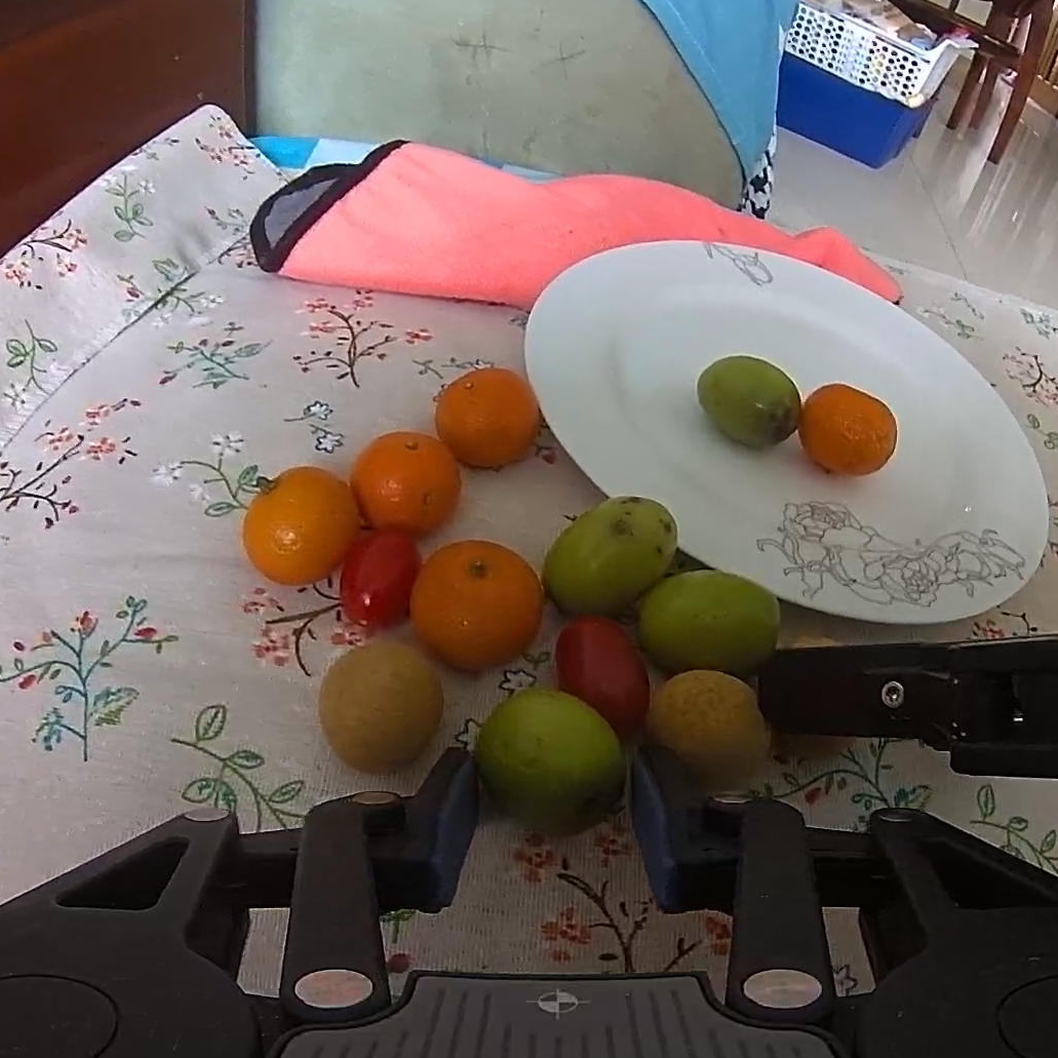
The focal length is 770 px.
[request] If the green fruit at 550,758 slid steadily rightward across the picture while the small orange fruit at 300,526 stayed put, would their side-to-side gap shrink at first?
[reply] No.
[request] For an observer opposite the camera and looking at it, does the green fruit at 550,758 appear to the right of the small orange fruit at 300,526?
[reply] No.
